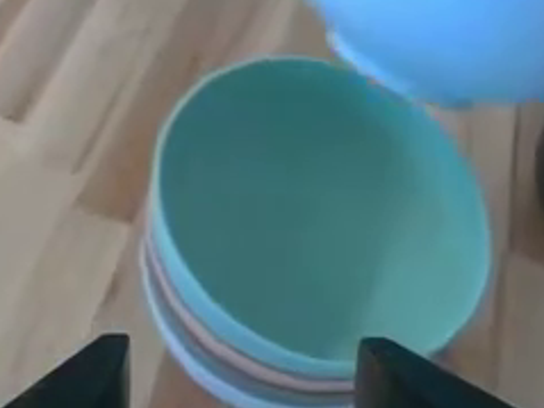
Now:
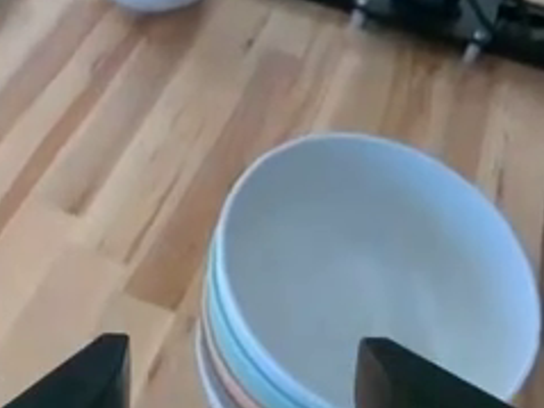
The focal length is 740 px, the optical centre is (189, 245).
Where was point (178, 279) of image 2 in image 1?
[133, 188]
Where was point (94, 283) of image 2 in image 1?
[42, 198]
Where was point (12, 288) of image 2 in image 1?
out of view
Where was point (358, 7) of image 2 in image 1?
out of view
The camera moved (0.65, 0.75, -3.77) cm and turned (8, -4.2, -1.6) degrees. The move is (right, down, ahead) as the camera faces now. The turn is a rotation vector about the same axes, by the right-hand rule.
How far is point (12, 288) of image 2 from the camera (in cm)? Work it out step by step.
In image 1: out of view, so can't triangulate
Estimated depth ≈ 48.3 cm
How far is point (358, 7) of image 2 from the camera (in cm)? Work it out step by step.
In image 1: out of view, so can't triangulate
Estimated depth ≈ 68.7 cm
